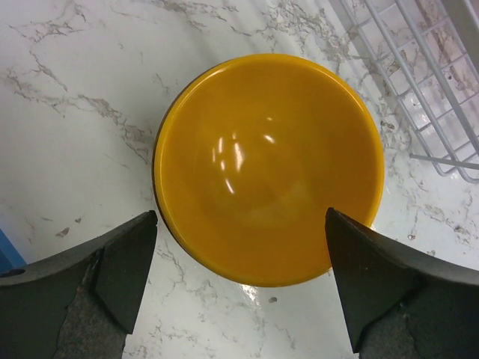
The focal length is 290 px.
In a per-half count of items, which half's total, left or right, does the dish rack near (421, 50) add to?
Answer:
Right
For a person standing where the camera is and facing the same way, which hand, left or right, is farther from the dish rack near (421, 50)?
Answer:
Left
